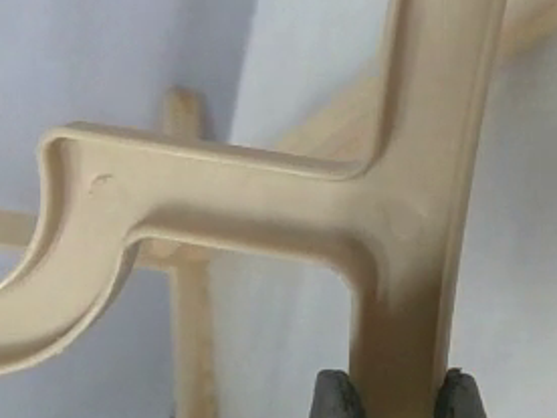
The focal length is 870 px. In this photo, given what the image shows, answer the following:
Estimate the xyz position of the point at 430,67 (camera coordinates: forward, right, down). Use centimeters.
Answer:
(11.6, 2.1, -1.9)

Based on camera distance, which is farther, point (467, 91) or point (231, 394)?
point (231, 394)

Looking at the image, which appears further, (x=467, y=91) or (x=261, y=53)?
(x=261, y=53)

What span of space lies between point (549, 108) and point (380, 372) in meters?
0.31

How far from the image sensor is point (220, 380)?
627mm

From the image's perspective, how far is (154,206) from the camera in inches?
5.33

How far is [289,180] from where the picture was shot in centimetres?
12.7

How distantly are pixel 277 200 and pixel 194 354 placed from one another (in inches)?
20.66

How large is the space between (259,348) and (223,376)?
5.1cm

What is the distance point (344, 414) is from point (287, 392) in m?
0.45

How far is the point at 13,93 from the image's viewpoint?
666mm

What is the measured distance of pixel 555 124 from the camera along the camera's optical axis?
404mm

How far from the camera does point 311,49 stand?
591mm

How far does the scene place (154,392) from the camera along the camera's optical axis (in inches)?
29.74

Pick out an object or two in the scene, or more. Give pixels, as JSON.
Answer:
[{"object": "light-wood hanger", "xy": [424, 45]}]

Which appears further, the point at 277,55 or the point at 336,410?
the point at 277,55

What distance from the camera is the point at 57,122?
68.6cm

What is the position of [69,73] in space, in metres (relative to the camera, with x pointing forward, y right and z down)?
(0.686, -0.150, -0.098)
